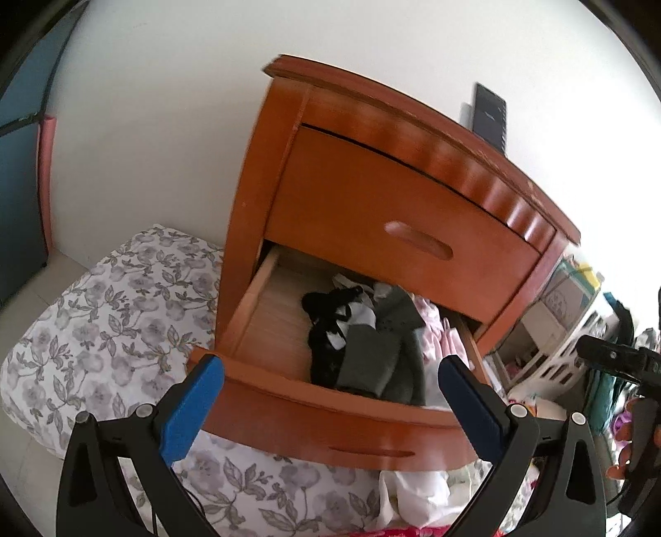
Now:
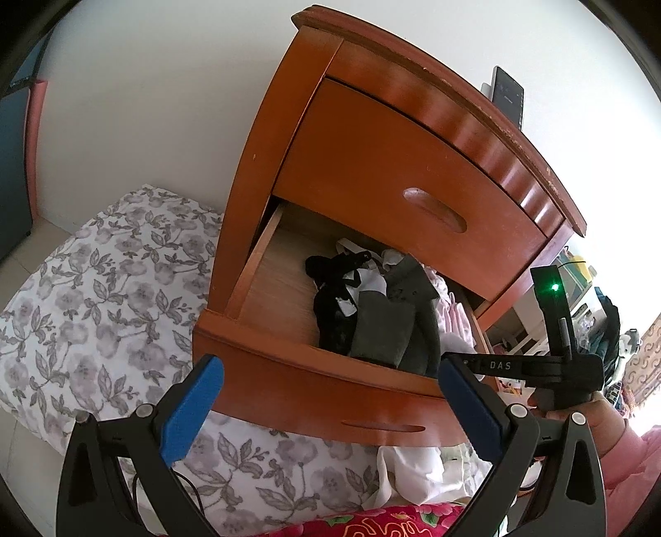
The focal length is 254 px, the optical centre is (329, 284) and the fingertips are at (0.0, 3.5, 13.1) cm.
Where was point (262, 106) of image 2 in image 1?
[247, 156]
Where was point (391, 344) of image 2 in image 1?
[374, 374]
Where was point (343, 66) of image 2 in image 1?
[314, 112]
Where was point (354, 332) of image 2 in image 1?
[341, 364]
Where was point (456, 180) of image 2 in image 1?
[435, 208]
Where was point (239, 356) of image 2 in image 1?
[234, 387]
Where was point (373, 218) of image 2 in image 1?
[358, 254]
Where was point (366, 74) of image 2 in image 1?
[336, 117]
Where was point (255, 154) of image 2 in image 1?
[244, 202]
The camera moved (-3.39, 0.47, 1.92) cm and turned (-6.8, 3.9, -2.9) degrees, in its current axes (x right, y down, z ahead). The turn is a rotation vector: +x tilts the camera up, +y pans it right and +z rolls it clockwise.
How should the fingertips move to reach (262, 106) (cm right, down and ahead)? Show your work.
Match in image 1: (247, 156)
Lens distortion: significant, but it mostly cancels in the depth
With the camera's turn undone = (247, 156) rotated by (6.8, -3.9, 2.9) degrees = (229, 107)
Shift in x = 229 − 262 = -33 px
Pixels from centre = 229 − 329 = -100 px
Depth = (focal length × move right − pixels from centre × move ahead) / shift = (254 × (-3.39) − (-100) × 1.92) / (-33) = (-861.06 − (-192)) / (-33) = -669.06 / (-33) = 20.3 cm
Right of the camera ≈ -6.7 cm
Down from the camera ≈ -17.9 cm
Offset = (right, down, depth) − fingertips = (-6.7, -17.9, 20.3) − (0.0, 3.5, 13.1) = (-6.7, -21.4, 7.2) cm
Would closing now pinch that exact spot? no
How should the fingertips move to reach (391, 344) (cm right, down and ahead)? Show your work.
Match in image 1: (374, 374)
Lens distortion: small
With the camera's turn undone = (374, 374) rotated by (6.8, -3.9, 2.9) degrees = (351, 342)
Shift in x = 351 − 391 = -40 px
Pixels from centre = 351 − 329 = 22 px
Depth = (focal length × move right − pixels from centre × move ahead) / shift = (254 × (-3.39) − 22 × 1.92) / (-40) = (-861.06 − 42.24) / (-40) = -903.3 / (-40) = 22.6 cm
Right of the camera ≈ 5.8 cm
Down from the camera ≈ 5.6 cm
Offset = (right, down, depth) − fingertips = (5.8, 5.6, 22.6) − (0.0, 3.5, 13.1) = (5.8, 2.1, 9.5) cm
Would closing now pinch that exact spot? no
